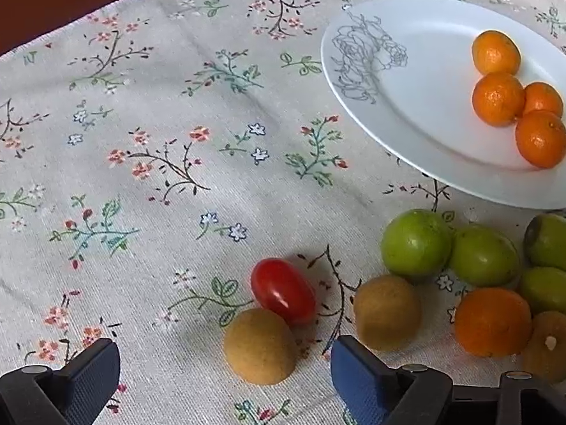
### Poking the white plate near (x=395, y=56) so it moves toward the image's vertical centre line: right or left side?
right

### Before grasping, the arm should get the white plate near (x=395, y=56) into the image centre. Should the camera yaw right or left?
right

